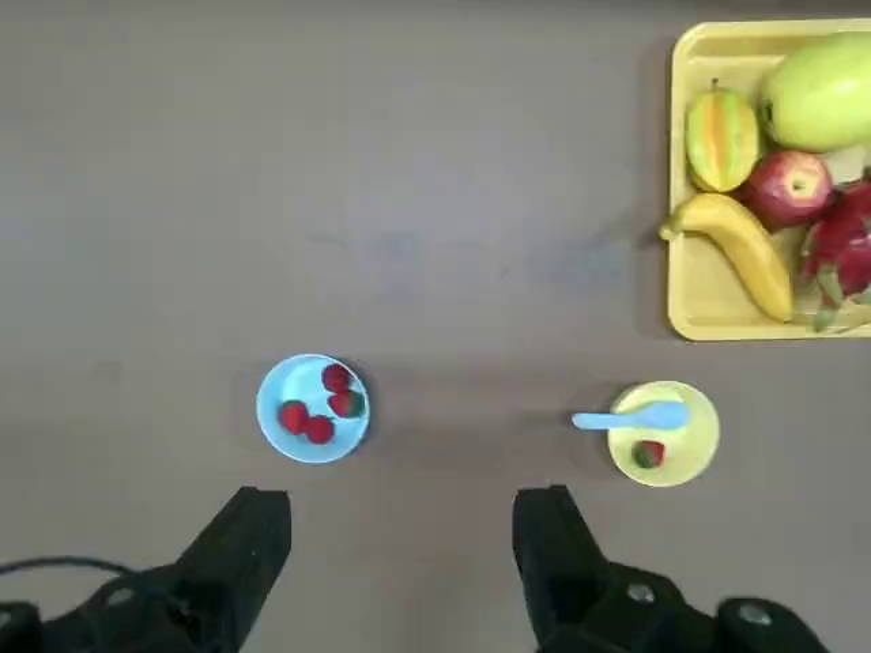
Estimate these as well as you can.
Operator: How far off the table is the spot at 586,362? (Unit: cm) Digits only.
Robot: 0.0
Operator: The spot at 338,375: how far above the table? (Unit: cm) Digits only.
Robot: 2.8
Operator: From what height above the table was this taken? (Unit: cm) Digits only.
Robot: 59.8
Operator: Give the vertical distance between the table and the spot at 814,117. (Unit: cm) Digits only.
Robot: 8.1
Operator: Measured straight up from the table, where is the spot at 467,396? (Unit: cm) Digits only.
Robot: 0.0
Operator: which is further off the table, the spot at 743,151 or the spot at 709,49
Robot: spot at 743,151
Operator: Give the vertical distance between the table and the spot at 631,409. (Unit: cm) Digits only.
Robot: 2.7
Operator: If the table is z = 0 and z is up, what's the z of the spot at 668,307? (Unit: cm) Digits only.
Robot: 2.8
